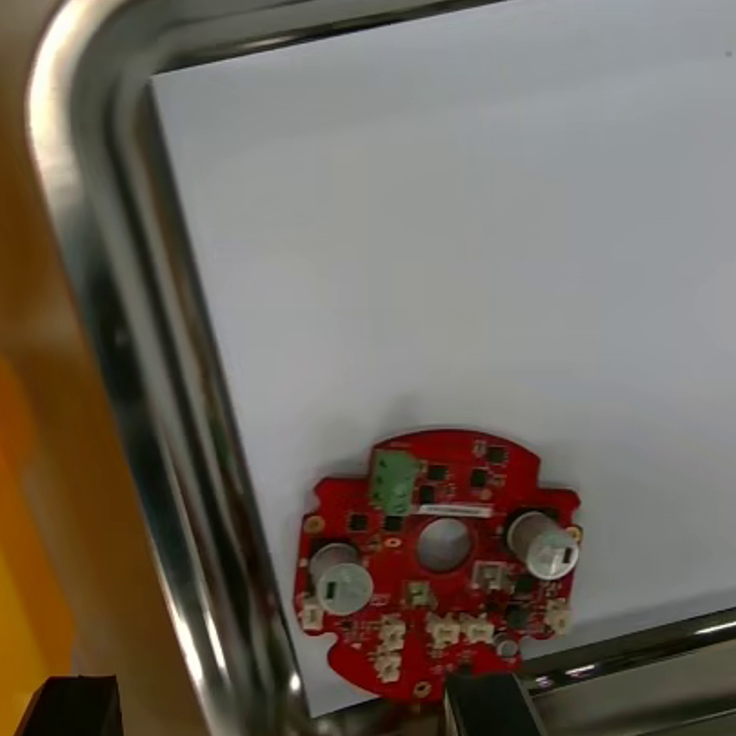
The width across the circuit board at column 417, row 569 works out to 9.0 cm.
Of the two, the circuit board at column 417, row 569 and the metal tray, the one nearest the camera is the metal tray.
